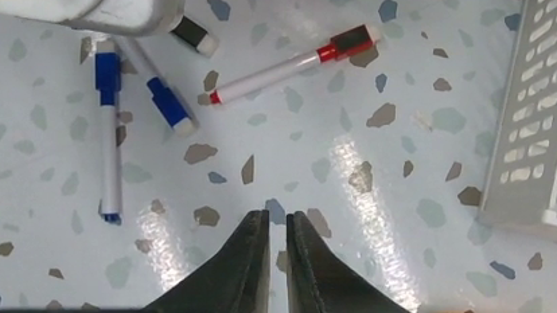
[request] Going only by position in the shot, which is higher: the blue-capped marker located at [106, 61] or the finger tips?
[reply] The blue-capped marker located at [106, 61]
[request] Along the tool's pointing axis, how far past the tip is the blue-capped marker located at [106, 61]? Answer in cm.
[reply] 17.3
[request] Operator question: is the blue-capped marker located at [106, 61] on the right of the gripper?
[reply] Nope
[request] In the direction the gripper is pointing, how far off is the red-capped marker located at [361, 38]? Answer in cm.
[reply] 18.1
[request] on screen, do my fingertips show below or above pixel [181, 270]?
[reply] Above
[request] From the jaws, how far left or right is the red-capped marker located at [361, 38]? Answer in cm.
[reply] 5.0 to the right
